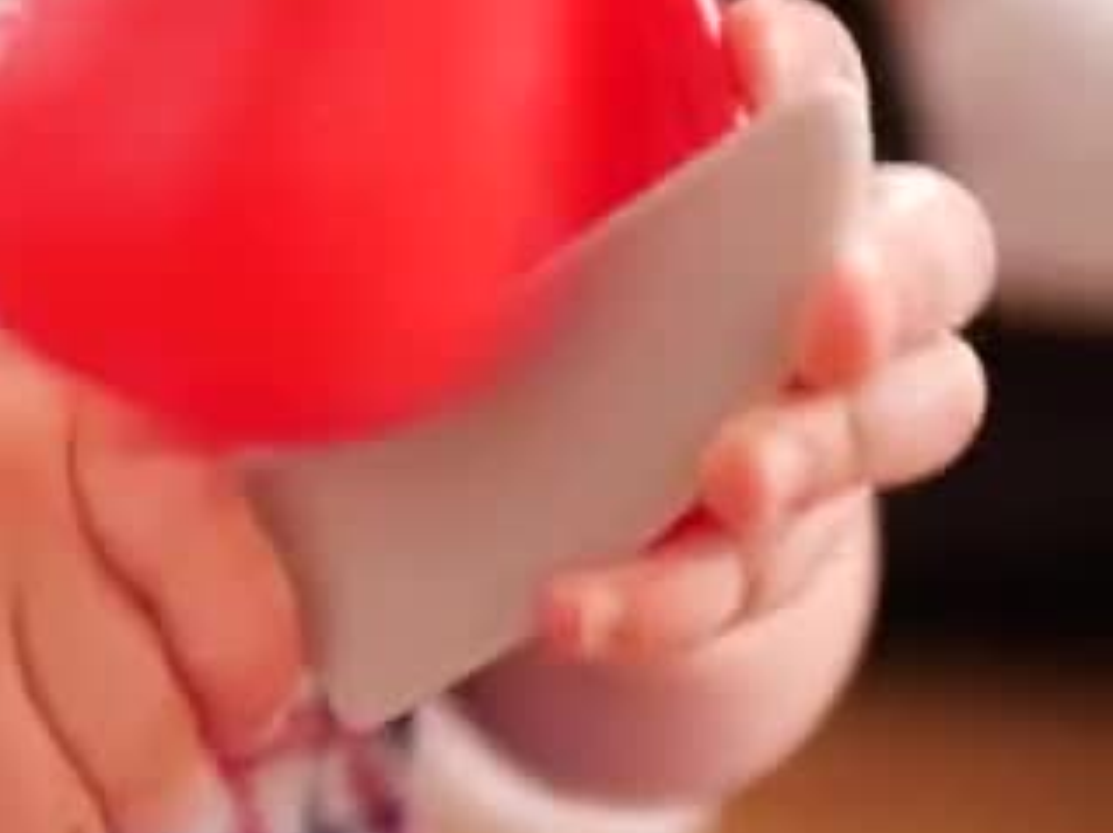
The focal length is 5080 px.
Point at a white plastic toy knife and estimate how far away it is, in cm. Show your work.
Pixel: (568, 418)
Opposite edges: (316, 663), (862, 131)
Span in the image = sqrt((862 - 316)^2 + (663 - 131)^2) = 762 px
Real span ≈ 6.8 cm
Depth = focal length * real span / span in the image = 5080 * 6.8 / 762 = 45.3 cm
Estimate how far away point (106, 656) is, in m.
0.477
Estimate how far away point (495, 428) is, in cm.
45.4
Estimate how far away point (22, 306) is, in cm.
43.3
